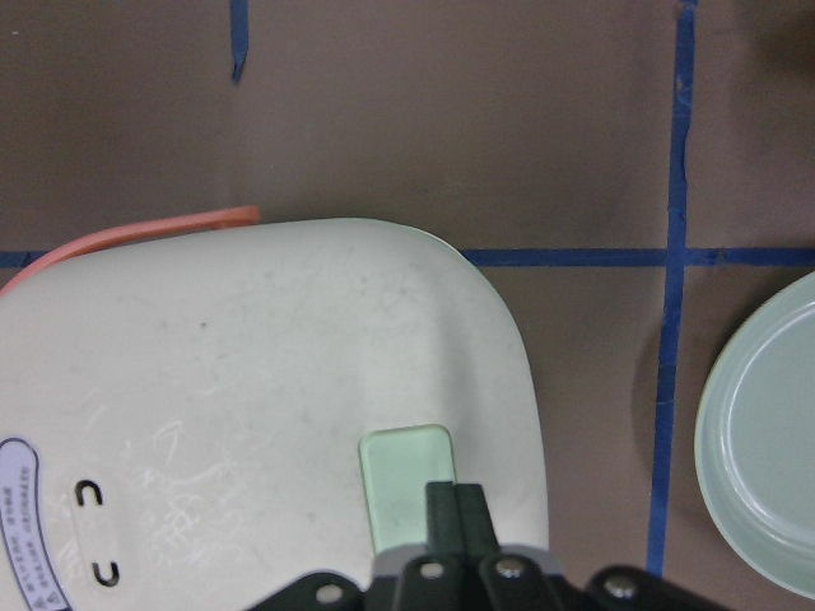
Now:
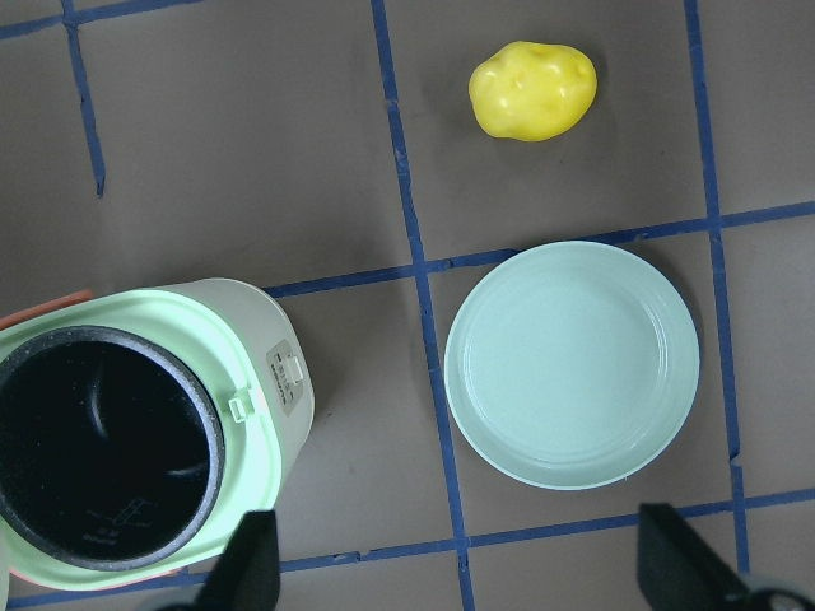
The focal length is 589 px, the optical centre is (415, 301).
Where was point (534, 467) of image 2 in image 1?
[785, 562]
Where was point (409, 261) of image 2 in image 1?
[662, 244]
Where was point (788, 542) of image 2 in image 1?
out of view
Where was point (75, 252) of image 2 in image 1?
[187, 157]
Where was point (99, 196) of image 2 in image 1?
[235, 82]
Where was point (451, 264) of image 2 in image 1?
[722, 257]
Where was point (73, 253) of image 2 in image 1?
[184, 159]
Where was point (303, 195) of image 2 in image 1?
[528, 124]
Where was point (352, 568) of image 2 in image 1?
out of view
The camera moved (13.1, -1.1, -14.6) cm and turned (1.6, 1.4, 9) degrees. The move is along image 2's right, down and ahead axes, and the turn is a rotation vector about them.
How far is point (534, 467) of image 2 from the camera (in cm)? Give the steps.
Same point in image 1: (785, 562)
Lens distortion: small
With the camera's turn undone = (785, 562) rotated by (-1.6, -1.4, -9) degrees = (806, 517)
Shift in x = 806 - 534 = 272 px
Pixels from centre = 806 - 415 = 391 px
Depth = (focal length · move right - pixels from centre · move ahead) / shift = (589 · 13.1 - 391 · (-14.6)) / 272 = (7715.9 - (-5708.6)) / 272 = 13424.5 / 272 = 49.4 cm
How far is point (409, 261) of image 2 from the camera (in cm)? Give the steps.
Same point in image 1: (662, 244)
Lens distortion: small
With the camera's turn undone = (662, 244) rotated by (-1.6, -1.4, -9) degrees = (634, 225)
Shift in x = 634 - 409 = 225 px
Pixels from centre = 634 - 415 = 219 px
Depth = (focal length · move right - pixels from centre · move ahead) / shift = (589 · 13.1 - 219 · (-14.6)) / 225 = (7715.9 - (-3197.4)) / 225 = 10913.3 / 225 = 48.5 cm
